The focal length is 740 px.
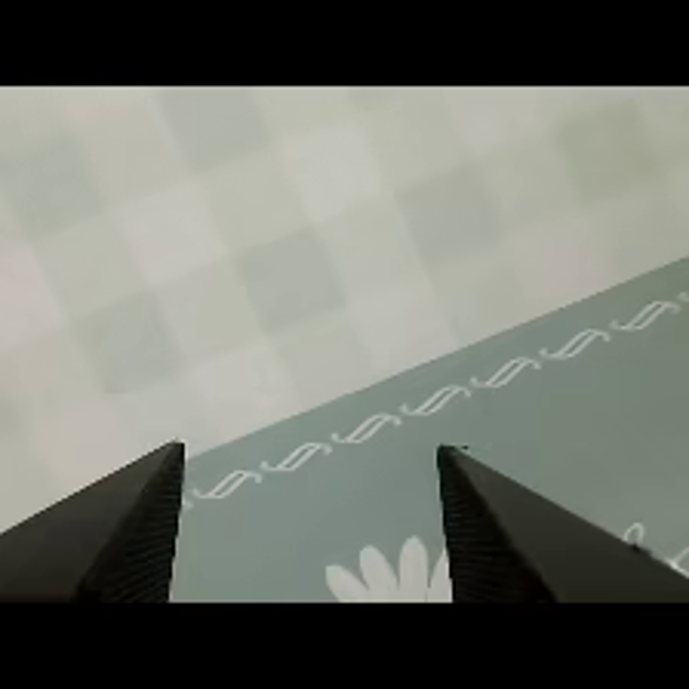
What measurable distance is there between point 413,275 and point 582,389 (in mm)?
93

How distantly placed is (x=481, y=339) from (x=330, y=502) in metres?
0.100

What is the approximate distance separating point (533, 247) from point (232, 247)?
0.437 feet

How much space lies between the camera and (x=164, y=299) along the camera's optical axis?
0.322 meters

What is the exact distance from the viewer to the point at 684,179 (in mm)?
330

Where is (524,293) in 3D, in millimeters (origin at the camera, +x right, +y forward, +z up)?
(91, 330, 28)

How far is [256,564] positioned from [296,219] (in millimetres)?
157

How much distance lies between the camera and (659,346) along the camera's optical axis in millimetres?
336

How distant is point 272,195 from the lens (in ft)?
1.049

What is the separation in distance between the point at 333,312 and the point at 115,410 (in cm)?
10.6

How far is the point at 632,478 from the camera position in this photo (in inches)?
13.42

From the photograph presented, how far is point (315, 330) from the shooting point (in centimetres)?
32.7

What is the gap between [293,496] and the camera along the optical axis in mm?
335

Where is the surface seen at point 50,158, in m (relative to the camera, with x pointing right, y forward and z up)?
(-0.114, 0.312, 0.084)

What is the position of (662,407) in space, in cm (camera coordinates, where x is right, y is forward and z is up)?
(15.7, 33.8, -2.3)

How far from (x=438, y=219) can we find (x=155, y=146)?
12.6cm

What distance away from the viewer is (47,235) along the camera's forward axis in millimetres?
316

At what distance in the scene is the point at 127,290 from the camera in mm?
321
